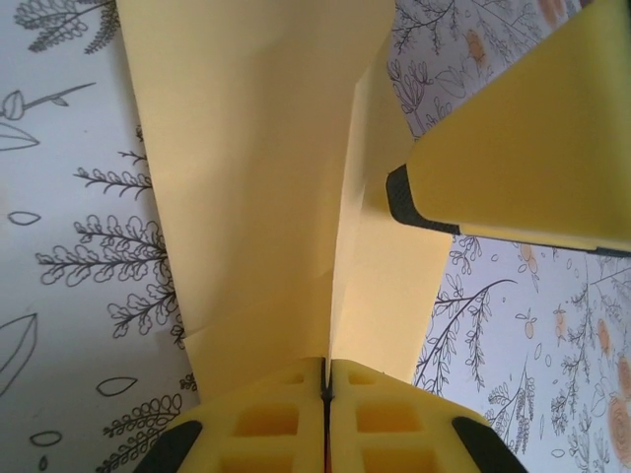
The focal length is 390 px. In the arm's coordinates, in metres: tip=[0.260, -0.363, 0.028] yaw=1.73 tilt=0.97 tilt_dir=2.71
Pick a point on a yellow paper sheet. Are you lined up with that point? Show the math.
Yellow paper sheet: pixel (259, 98)
Going straight down, the gripper lands at: (298, 376)
Offset right in the picture ≈ -0.018 m
Offset up in the picture ≈ 0.075 m
Picture right, in the arm's axes = (cos(yaw), sin(yaw)) = (cos(1.73), sin(1.73)) = (-0.159, 0.987)
Picture up, in the arm's axes = (-sin(yaw), cos(yaw)) = (-0.987, -0.159)
Move = offset right × picture right + offset up × picture up = -0.018 × (-0.159, 0.987) + 0.075 × (-0.987, -0.159) = (-0.071, -0.030) m
Goal = tip + move = (0.260, -0.363) + (-0.071, -0.030) = (0.189, -0.393) m
Length of the move = √((-0.071)² + (-0.030)²) = 0.077 m
Lined up (within 0.02 m)? 0.077 ≥ 0.02, so no
